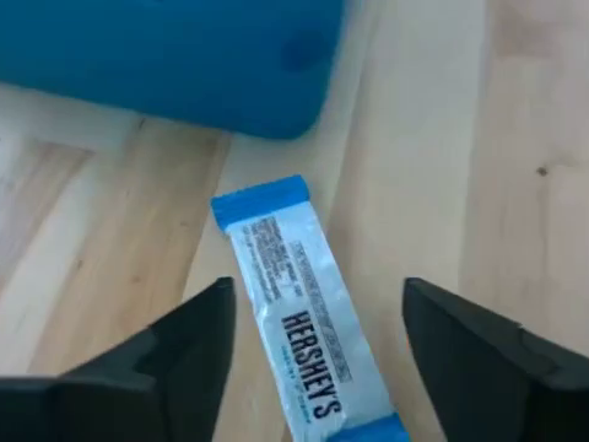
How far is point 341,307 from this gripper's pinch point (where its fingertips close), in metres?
0.020

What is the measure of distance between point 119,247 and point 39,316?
0.115 feet

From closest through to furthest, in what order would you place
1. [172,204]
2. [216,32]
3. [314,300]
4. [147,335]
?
1. [147,335]
2. [216,32]
3. [314,300]
4. [172,204]

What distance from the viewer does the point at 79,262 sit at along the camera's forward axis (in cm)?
14.0

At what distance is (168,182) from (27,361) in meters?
0.077

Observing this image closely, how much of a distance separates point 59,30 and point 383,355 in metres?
0.140

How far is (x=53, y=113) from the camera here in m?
0.161

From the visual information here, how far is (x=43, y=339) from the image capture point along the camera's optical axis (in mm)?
131

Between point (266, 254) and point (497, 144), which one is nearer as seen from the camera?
point (266, 254)

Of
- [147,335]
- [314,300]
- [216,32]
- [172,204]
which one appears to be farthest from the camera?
[172,204]

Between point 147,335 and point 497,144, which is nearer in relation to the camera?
point 147,335

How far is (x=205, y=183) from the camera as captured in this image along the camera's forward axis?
14.9cm

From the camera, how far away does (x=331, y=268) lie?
0.427 feet

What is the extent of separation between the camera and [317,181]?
14.9cm

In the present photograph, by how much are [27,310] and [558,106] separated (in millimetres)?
213

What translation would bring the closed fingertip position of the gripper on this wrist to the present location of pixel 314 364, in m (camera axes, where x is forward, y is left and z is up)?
(0.010, 0.001, -0.023)

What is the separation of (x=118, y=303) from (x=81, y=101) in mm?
88

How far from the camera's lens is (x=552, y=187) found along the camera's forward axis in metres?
0.147

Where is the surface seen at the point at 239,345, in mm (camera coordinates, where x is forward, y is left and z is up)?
(130, 18, -41)

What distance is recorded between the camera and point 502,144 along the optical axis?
15.3 cm

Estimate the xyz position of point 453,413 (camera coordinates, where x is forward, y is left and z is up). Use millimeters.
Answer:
(81, -32, -39)

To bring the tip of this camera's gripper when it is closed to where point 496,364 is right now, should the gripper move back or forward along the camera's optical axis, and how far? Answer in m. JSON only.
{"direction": "back", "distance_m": 0.043}

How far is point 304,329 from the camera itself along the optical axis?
0.123 metres

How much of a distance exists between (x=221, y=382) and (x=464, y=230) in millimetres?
99

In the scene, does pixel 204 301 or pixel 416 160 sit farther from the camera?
pixel 416 160

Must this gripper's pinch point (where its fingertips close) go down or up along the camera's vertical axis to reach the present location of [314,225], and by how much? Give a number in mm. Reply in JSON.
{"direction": "up", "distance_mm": 19}

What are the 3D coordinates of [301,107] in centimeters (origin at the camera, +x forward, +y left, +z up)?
(12.9, -0.2, 3.7)
